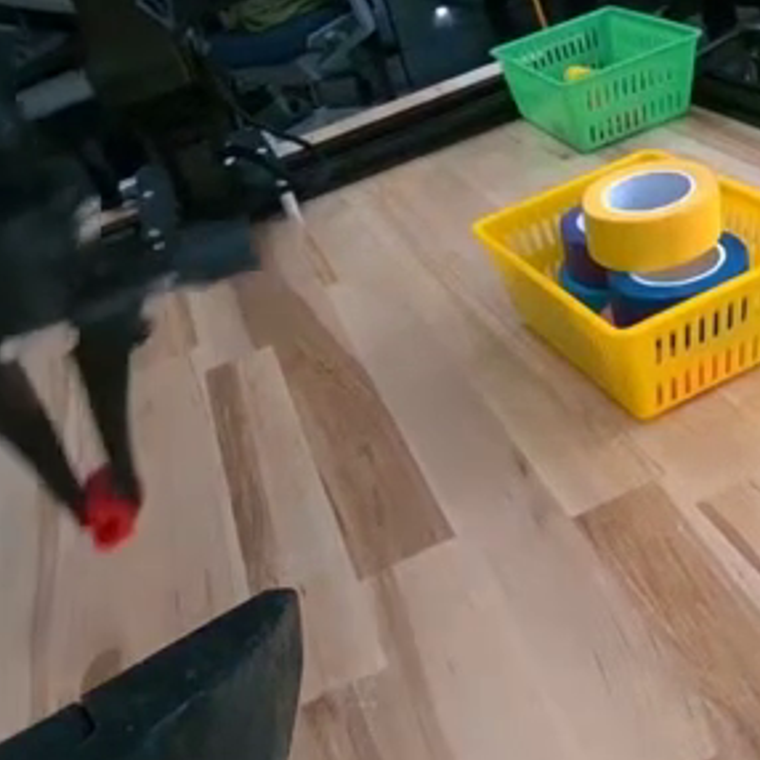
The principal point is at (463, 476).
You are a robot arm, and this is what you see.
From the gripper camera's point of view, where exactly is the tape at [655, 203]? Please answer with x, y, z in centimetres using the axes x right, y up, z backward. (8.1, 12.2, -38.9)
